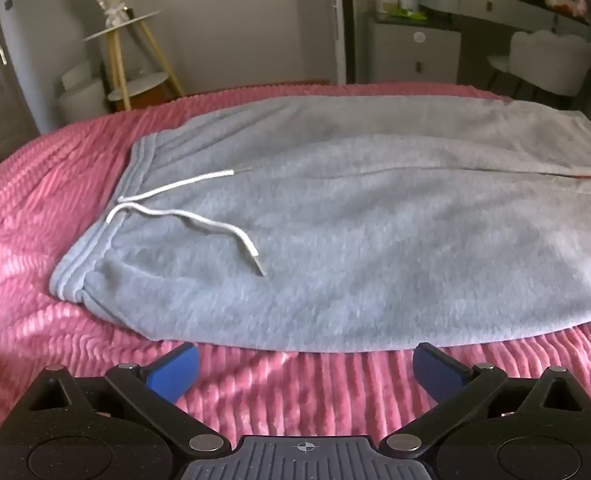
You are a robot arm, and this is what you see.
Seen from the camera, the point at (412, 76) lies at a depth of 142.7 centimeters.
The estimated distance from the point at (413, 203) to the point at (65, 168) is 60.0 centimeters.
Comparing the point at (304, 98) with the point at (367, 288), the object at greater depth is the point at (304, 98).
